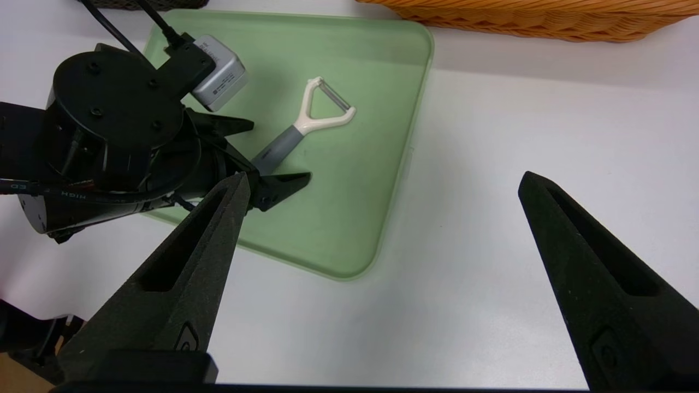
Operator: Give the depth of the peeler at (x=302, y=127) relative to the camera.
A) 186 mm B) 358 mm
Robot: B
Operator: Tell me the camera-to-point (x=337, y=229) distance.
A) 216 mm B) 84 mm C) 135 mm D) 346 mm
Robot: D
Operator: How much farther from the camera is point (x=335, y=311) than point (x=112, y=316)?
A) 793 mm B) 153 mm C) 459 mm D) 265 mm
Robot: D
